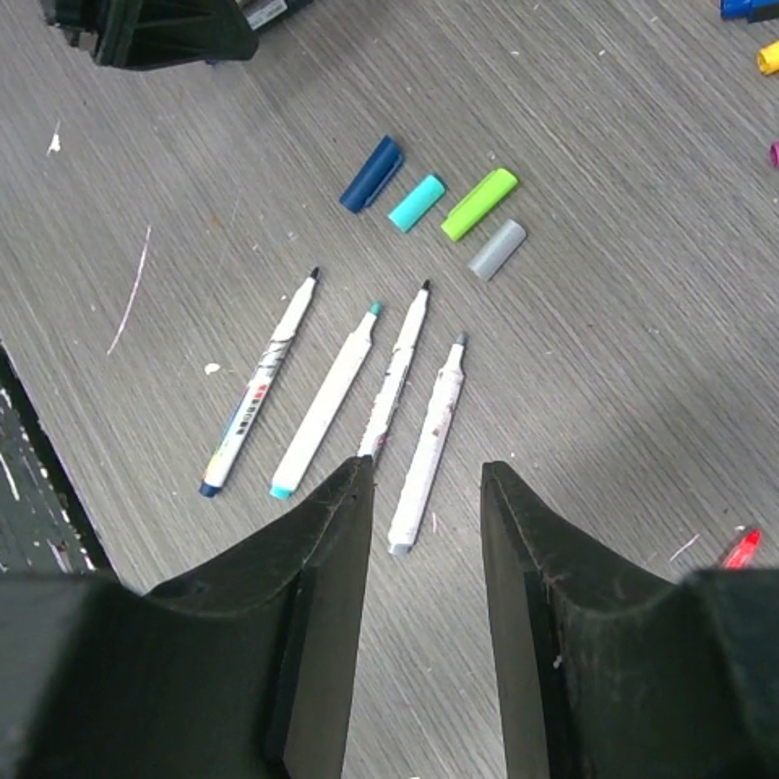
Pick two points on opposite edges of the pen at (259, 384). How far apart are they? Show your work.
Actual span ≈ 13.5 cm
Opposite edges: (205, 496), (317, 267)
Apparent span = √((317 - 205)² + (496 - 267)²) = 255 px
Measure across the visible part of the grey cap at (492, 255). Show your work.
Actual span ≈ 3.1 cm
Opposite edges: (476, 275), (519, 224)
Apparent span = √((519 - 476)² + (275 - 224)²) = 67 px
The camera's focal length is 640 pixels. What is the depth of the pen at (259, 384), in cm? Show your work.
Distance from the camera = focal length · actual span / apparent span = 640 · 13.5 / 255 = 33.9 cm
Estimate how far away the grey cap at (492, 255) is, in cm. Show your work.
Distance from the camera = focal length · actual span / apparent span = 640 · 3.1 / 67 = 29.6 cm
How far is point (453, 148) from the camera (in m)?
0.323
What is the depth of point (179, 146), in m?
0.370
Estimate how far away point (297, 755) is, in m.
0.076
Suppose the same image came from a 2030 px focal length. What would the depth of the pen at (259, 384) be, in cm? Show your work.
Distance from the camera = focal length · actual span / apparent span = 2030 · 13.5 / 255 = 107.5 cm
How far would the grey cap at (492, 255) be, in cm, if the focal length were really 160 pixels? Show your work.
Distance from the camera = focal length · actual span / apparent span = 160 · 3.1 / 67 = 7.4 cm
